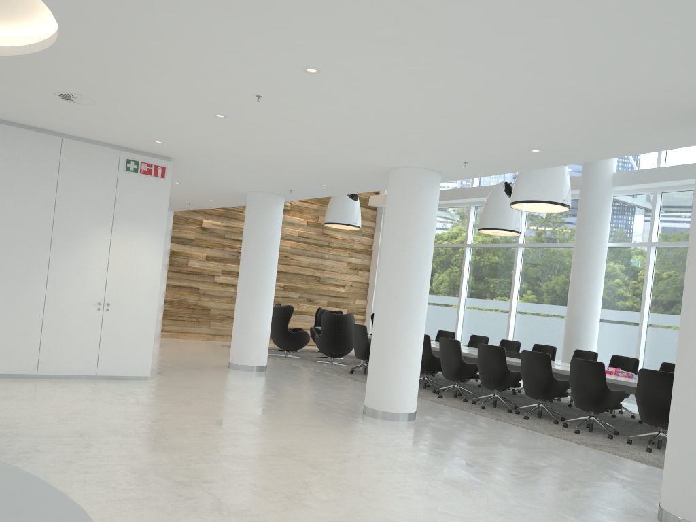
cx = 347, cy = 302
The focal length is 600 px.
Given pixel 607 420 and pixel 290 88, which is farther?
pixel 607 420

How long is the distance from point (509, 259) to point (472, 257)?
1160 mm

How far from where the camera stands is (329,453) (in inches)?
215

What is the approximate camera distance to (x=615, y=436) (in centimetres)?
784

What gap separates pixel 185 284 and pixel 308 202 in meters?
4.17

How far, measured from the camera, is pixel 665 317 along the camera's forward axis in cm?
1176

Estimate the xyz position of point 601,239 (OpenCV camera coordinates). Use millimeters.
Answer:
(5129, -1280, 12210)

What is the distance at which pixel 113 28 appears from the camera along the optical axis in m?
4.18

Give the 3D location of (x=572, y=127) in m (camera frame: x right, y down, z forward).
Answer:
(1.95, -1.52, 5.23)

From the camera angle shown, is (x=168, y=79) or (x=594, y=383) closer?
(x=168, y=79)

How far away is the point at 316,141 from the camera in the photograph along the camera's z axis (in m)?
6.62

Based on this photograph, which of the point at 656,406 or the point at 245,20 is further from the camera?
the point at 656,406

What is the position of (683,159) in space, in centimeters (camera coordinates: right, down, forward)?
(654, -279, 1175)

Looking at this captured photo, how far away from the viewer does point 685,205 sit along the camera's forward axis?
1164 cm

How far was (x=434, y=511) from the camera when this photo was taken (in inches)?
165

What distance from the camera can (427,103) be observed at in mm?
5027

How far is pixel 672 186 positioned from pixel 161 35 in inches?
421

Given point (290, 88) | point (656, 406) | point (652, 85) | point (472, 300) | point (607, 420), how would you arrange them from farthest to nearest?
point (472, 300), point (607, 420), point (656, 406), point (290, 88), point (652, 85)

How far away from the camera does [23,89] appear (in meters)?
5.87

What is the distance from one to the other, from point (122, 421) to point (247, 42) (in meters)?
3.70

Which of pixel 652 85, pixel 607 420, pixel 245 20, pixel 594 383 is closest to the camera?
pixel 245 20

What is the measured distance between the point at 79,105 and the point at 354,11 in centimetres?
389

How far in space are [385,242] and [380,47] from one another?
11.8ft
